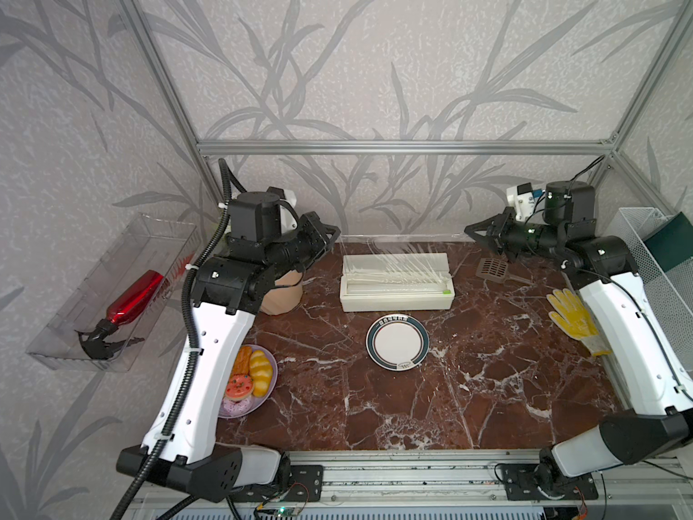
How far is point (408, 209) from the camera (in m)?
1.16
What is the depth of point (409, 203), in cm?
114.5
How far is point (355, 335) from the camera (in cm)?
99.8
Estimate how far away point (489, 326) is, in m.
1.01
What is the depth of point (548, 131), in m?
0.95
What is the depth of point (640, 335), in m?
0.43
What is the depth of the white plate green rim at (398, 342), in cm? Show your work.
Edges: (376, 320), (419, 363)
Actual size ≈ 17.9 cm
Size in the image = sqrt((419 - 376)^2 + (363 - 320)^2) = 61 px
Focal length ≈ 330 px
Depth = focal length * actual size / size in the image = 330 * 17.9 / 61 = 96.8 cm
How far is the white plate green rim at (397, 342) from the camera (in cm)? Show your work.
Edges: (376, 363), (418, 320)
Actual size ≈ 17.9 cm
Size in the image = sqrt((418 - 376)^2 + (363 - 320)^2) = 60 px
Depth = focal length * actual size / size in the image = 330 * 17.9 / 60 = 98.4 cm
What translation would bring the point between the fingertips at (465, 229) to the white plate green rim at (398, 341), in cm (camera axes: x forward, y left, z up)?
29.4, 12.8, -28.9
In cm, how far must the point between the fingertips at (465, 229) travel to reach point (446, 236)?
4.7
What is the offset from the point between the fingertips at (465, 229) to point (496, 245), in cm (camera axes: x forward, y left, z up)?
-7.7, -3.7, -4.0
